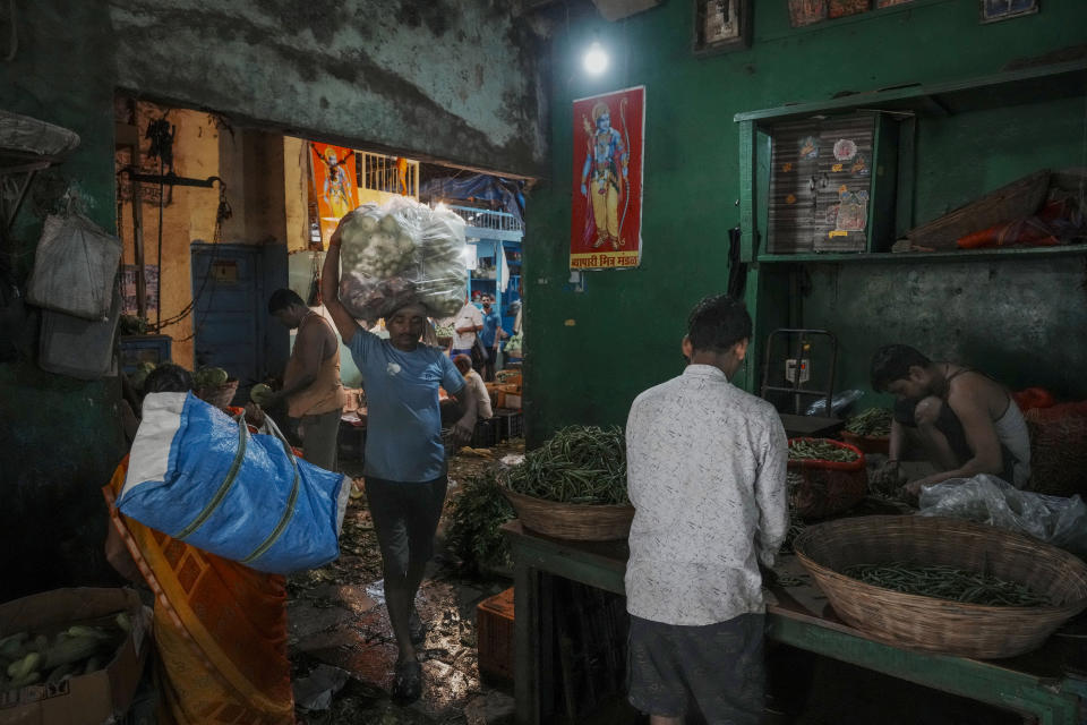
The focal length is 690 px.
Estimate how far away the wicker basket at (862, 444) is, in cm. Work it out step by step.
Endpoints: (843, 439), (889, 444)
Actual size ≈ 32.4 cm
Size in pixels = √((889 − 843)² + (444 − 439)²) = 46 px
Depth = focal length × actual size ÷ size in pixels = 690 × 32.4 ÷ 46 = 486.0 cm
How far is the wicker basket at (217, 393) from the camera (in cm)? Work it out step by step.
Endpoints: (197, 394), (238, 384)
Actual size ≈ 36.7 cm
Size in pixels = √((238 − 197)² + (394 − 384)²) = 42 px
Depth = focal length × actual size ÷ size in pixels = 690 × 36.7 ÷ 42 = 602.9 cm
